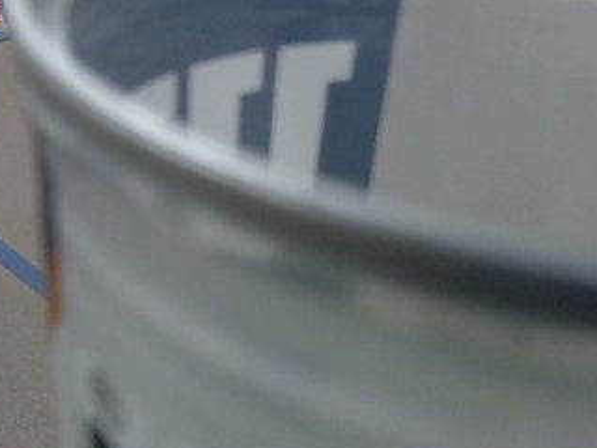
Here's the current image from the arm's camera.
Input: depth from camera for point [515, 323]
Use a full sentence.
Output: The camera sees point [515, 323] at a depth of 0.077 m.
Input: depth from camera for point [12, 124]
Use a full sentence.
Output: The camera sees point [12, 124] at a depth of 0.487 m.
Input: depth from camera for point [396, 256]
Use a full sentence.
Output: The camera sees point [396, 256] at a depth of 0.076 m.
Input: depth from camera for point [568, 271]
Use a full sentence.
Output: The camera sees point [568, 271] at a depth of 0.076 m.
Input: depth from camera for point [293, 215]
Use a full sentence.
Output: The camera sees point [293, 215] at a depth of 0.076 m.
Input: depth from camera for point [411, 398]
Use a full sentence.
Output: The camera sees point [411, 398] at a depth of 0.078 m.
